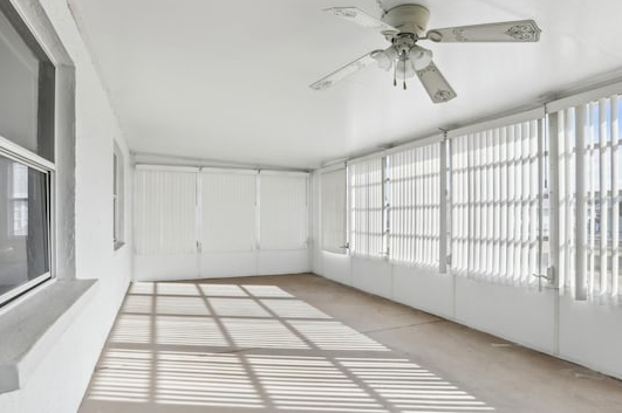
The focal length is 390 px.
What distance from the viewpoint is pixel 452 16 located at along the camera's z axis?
7.95ft

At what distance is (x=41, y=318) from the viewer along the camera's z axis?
1512 mm

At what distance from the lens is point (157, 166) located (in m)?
8.13

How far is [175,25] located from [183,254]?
6536 millimetres

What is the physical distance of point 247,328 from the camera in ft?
16.1

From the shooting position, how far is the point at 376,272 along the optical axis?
7.08m

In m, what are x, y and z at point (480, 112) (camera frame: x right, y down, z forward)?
(1.99, -1.09, 4.64)

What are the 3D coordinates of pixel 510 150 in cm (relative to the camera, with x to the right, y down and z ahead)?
(224, -63, 445)

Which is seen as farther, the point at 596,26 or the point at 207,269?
the point at 207,269

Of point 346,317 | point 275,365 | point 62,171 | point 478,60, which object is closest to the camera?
point 62,171

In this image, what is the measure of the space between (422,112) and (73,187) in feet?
12.3

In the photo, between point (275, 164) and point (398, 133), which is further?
point (275, 164)

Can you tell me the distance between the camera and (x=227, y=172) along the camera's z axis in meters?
8.86

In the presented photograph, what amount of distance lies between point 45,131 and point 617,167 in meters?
4.34

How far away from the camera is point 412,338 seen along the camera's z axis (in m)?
4.53

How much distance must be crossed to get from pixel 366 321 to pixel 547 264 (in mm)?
2342

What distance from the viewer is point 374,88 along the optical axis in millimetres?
3801

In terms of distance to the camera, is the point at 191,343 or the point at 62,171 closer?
the point at 62,171

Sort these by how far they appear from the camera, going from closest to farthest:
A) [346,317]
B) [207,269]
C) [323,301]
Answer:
1. [346,317]
2. [323,301]
3. [207,269]

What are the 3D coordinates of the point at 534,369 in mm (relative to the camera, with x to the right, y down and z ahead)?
(2086, 1522, 3629)

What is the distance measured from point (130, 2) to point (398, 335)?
13.7ft

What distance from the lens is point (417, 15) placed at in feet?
7.60

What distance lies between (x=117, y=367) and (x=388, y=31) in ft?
11.6
